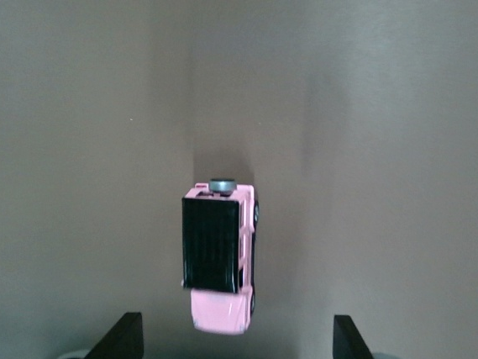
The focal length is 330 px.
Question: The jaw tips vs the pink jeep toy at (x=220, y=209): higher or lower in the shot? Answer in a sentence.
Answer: In the shot, the jaw tips appear lower than the pink jeep toy at (x=220, y=209).

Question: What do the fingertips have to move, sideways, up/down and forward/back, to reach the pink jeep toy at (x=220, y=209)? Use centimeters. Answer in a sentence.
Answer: I can touch the pink jeep toy at (x=220, y=209) with my fingertips by moving 1.1cm to the left, 5.5cm up and 1.1cm forward.

